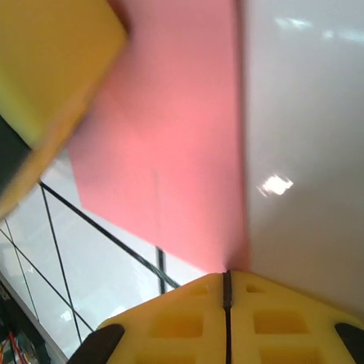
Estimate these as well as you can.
> Determine the vertical component, in the gripper camera image, of the sheet at column 173, row 135's offset from the gripper's pointing line. Use a full sentence.
Aligning the fingers with the sheet at column 173, row 135, as seen in the wrist camera, takes a vertical move of 4.1 cm up.
> Can you tell how far the sheet at column 173, row 135 is from the camera? Use a full sentence.
From the viewpoint of this photo, the sheet at column 173, row 135 is 9.0 cm away.
> Is the sheet at column 173, row 135 to the gripper's left or to its right? Use a full sentence.
The sheet at column 173, row 135 is positioned to the gripper's left.
